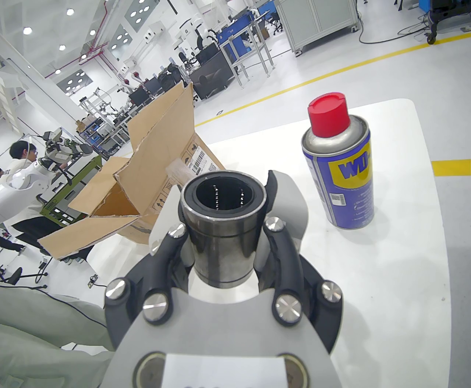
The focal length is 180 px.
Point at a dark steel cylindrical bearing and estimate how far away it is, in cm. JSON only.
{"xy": [222, 227], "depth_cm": 8.8}
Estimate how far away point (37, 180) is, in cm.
56.1
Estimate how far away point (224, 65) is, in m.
3.742
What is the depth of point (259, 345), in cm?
5.0
